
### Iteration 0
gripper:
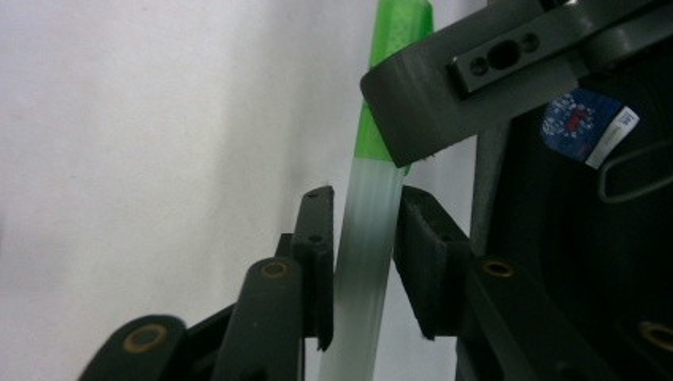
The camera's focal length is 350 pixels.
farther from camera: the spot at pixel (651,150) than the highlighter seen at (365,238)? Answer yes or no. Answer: Yes
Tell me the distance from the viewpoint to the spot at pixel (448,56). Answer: 6.8 cm
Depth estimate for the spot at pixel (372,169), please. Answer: 8.5 cm
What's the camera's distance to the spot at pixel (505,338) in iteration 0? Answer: 5.4 cm

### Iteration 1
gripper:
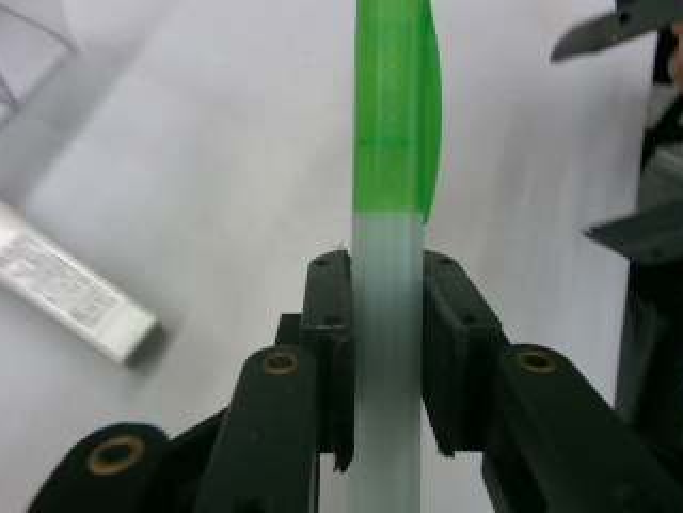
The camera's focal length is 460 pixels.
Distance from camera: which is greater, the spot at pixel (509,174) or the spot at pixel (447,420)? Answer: The spot at pixel (509,174)
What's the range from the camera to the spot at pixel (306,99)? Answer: 22.9 cm
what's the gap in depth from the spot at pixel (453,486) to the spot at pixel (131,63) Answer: 3.5 cm

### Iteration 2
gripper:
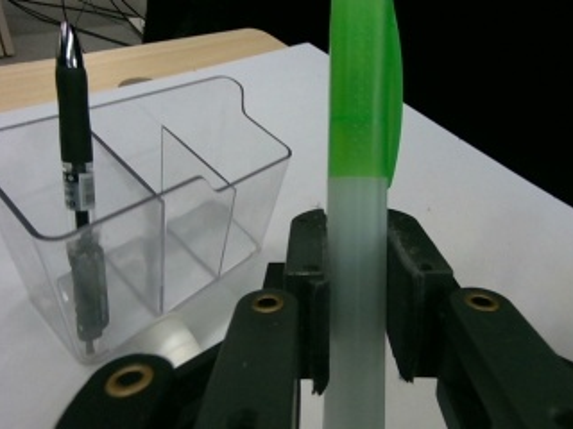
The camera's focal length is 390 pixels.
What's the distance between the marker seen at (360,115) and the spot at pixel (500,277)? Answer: 28.8 cm
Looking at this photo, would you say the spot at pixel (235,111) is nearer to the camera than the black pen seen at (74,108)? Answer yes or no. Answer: No
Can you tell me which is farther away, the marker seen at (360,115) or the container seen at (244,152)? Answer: The container
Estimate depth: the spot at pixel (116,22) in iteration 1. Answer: 21.9 cm
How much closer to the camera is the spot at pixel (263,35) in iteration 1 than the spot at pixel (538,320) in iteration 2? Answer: 5.0 cm
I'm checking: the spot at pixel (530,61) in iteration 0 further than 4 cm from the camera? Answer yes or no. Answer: Yes
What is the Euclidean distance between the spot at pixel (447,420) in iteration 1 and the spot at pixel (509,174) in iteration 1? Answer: 19.3 cm
